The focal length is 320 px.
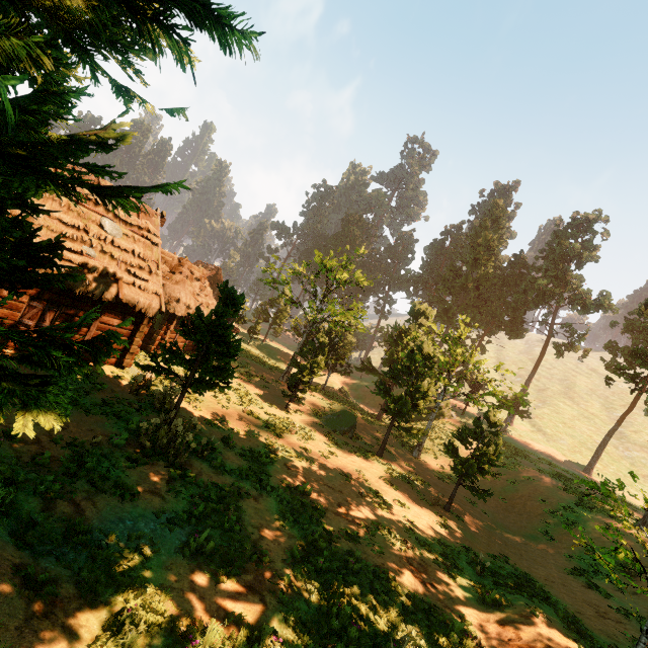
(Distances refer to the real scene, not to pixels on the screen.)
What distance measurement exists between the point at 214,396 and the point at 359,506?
399 inches

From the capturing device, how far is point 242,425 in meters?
16.9

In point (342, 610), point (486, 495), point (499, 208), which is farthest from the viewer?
point (499, 208)

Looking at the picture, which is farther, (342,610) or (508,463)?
(508,463)

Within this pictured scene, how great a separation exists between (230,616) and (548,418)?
57578 mm

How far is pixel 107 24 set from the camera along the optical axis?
241cm

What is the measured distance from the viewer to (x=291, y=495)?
1187 centimetres

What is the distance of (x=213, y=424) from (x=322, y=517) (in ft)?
21.8

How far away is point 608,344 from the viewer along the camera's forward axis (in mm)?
35125

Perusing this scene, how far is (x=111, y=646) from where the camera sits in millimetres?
4746

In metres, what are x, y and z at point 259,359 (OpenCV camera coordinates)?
(-7.24, 4.05, 36.50)

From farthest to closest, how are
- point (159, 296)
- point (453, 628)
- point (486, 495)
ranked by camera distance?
point (486, 495) → point (159, 296) → point (453, 628)

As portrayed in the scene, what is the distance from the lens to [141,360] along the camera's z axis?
1844 cm

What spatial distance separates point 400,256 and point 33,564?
66693 mm

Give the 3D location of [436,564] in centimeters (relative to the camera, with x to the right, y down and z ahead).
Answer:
(417, 888, 1196)

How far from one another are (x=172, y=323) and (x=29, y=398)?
62.3ft

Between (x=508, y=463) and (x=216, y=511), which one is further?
(x=508, y=463)

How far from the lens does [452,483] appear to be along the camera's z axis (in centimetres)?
2441

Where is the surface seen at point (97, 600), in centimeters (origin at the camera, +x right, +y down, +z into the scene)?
(-384, 470, 550)

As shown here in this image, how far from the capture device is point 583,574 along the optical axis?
52.4 feet

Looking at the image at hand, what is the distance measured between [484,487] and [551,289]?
27315 mm

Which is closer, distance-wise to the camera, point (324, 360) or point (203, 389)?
point (203, 389)

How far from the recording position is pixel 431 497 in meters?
19.1
